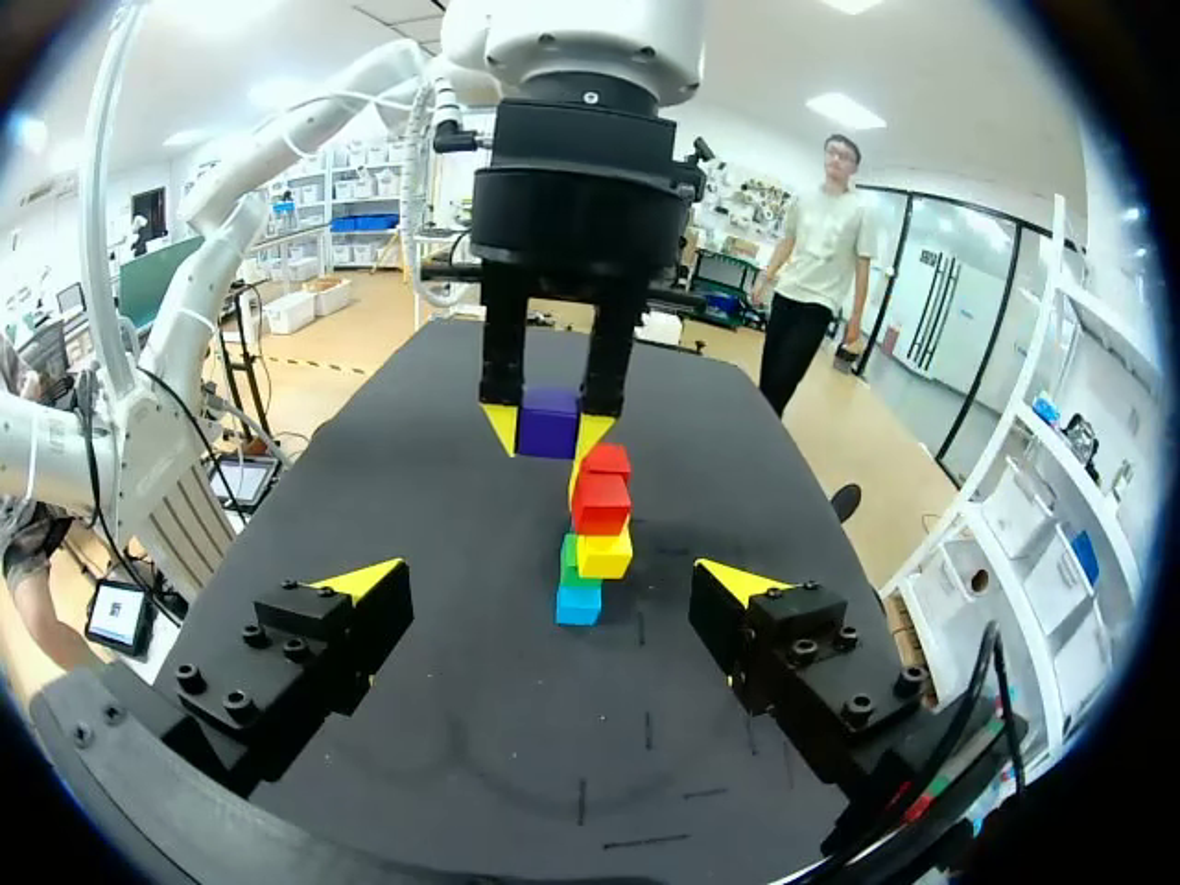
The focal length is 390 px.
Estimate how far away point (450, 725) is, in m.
0.20
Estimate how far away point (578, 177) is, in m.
0.09
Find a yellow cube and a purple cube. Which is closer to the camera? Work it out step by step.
Yellow cube: at (603, 557), depth ≈ 24.1 cm
Purple cube: at (546, 434), depth ≈ 21.1 cm
Comparison: 21.1 < 24.1
Answer: purple cube
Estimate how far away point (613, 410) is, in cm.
20.2
